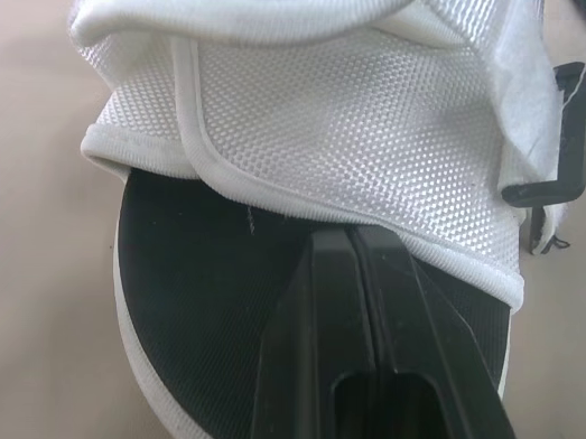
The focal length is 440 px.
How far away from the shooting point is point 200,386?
0.281ft

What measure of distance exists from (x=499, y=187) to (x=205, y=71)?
0.227 ft

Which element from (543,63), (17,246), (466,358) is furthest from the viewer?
(17,246)

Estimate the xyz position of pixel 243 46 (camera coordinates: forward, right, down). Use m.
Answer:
(0.065, -0.007, -0.026)

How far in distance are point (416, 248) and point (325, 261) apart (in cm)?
2.7

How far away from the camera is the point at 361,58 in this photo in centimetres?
9.6

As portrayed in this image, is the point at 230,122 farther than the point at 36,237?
No

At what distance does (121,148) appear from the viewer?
3.94 inches

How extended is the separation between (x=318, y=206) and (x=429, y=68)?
4.4 cm

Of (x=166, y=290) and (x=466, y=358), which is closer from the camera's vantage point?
(x=466, y=358)

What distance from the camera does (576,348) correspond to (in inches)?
4.56

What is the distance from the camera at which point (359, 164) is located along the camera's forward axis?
0.093 m

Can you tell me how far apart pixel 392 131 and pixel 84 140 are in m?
0.071

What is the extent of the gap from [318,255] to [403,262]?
15mm

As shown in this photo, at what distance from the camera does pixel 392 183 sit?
0.307 ft

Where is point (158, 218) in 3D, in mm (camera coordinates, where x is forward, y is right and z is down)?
(101, -30, 0)

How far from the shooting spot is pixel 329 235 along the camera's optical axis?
0.086 m

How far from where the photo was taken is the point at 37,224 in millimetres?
135

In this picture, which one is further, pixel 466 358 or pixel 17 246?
pixel 17 246

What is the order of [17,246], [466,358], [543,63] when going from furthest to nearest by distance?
1. [17,246]
2. [543,63]
3. [466,358]

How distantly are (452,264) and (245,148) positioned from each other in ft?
0.167

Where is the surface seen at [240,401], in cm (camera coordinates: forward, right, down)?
(8.3, -1.0, 3.4)

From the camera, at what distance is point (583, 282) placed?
0.428 feet
